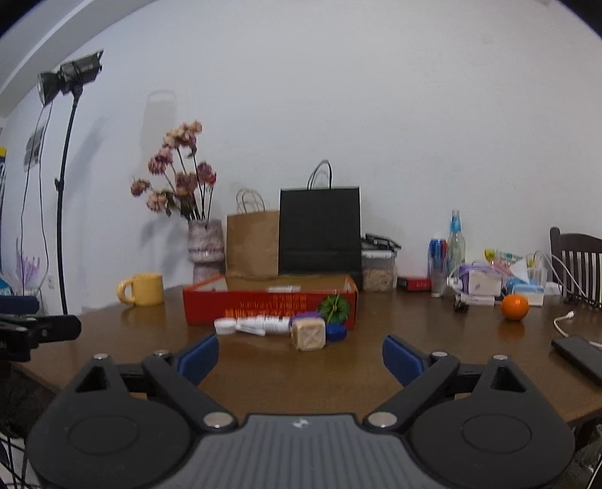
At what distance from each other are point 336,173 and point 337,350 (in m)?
0.699

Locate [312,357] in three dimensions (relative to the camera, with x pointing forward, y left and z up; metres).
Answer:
(0.375, -0.015, -0.120)

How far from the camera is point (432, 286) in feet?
2.594

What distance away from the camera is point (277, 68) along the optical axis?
2.995 ft

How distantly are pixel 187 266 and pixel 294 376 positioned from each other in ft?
2.891

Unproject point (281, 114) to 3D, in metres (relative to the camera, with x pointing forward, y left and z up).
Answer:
(0.933, 0.078, 0.590)

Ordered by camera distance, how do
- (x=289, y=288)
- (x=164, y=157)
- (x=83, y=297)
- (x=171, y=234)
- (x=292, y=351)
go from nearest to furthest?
(x=292, y=351) → (x=289, y=288) → (x=164, y=157) → (x=171, y=234) → (x=83, y=297)

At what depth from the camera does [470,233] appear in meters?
0.860

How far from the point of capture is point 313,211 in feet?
2.779

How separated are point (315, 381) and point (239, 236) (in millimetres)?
732

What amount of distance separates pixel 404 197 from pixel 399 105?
361mm

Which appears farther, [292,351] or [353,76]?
[353,76]

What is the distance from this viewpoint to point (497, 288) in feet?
1.934

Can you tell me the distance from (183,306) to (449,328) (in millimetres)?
612

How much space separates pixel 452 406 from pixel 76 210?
68.66 inches

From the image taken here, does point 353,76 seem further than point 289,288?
Yes

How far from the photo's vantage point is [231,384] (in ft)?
0.968

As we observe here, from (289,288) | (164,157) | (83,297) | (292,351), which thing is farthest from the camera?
(83,297)

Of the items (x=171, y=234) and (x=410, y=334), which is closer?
(x=410, y=334)

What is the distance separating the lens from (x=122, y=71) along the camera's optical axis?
1036 mm

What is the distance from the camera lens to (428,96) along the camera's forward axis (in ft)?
2.716

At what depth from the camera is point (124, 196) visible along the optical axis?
1.087 m

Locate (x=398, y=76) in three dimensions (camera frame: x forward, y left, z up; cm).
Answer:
(83.8, -36.9, 74.7)
